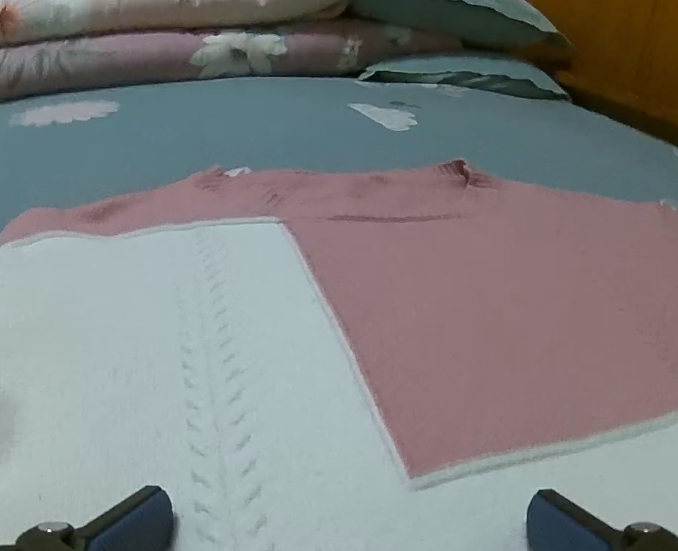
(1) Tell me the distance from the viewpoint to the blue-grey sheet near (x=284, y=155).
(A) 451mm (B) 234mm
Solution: (A)
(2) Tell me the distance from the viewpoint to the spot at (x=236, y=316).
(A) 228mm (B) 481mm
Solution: (A)
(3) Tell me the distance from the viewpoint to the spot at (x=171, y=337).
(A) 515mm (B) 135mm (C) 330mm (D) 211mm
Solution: (D)
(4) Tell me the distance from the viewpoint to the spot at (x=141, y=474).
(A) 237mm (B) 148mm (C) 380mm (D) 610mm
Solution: (B)
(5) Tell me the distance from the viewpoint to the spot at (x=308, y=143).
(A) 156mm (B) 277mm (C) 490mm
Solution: (C)
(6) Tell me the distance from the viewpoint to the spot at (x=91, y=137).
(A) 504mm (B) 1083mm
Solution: (A)
